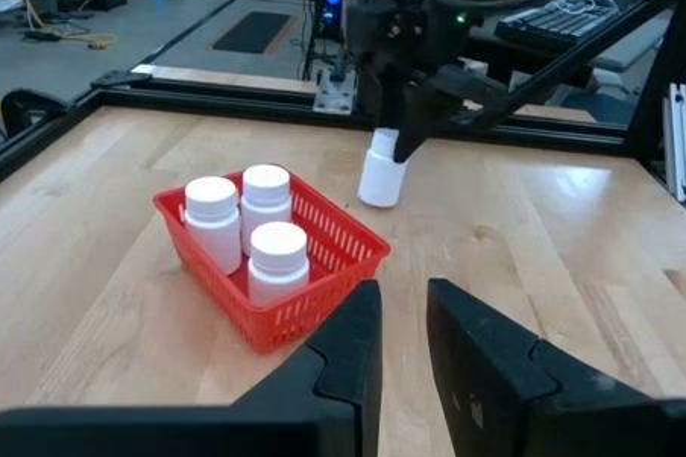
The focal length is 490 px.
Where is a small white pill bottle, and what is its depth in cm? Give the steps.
Pixel: (210, 217)
Endpoints: (185, 225), (240, 225)
Size in the image = 240 − 185 = 55 px
Actual size ≈ 3.9 cm
Distance = focal length × actual size / size in the image = 490 × 3.9 / 55 = 34.7 cm
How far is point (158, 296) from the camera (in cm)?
36.5
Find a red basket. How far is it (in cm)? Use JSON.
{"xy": [348, 249], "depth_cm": 37.9}
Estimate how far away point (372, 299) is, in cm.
9.4
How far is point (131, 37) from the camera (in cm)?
353.4
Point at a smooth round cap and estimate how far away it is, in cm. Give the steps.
Pixel: (264, 178)
Endpoints: (243, 184), (289, 184)
Size in the image = 289 − 243 = 46 px
Actual size ≈ 3.4 cm
Distance = focal length × actual size / size in the image = 490 × 3.4 / 46 = 36.2 cm
